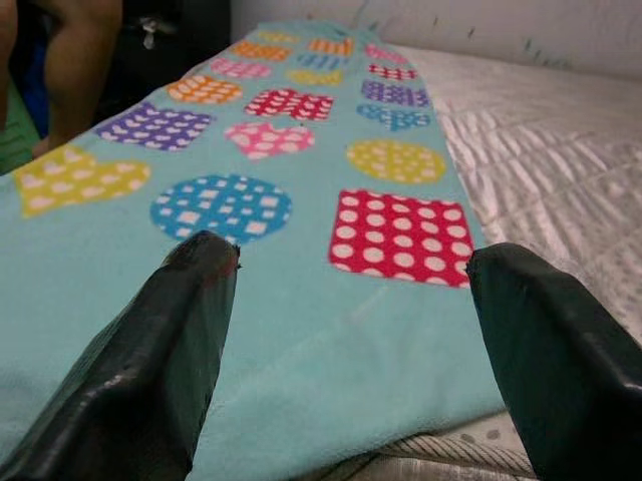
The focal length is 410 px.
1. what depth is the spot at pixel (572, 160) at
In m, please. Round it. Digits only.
0.63
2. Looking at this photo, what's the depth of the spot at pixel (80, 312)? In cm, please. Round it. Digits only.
28
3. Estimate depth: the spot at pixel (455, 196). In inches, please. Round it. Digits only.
19
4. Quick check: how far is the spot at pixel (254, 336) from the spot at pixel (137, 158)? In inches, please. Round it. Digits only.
12
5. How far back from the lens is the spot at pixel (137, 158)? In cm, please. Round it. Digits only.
47
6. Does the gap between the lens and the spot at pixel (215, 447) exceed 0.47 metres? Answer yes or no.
No.
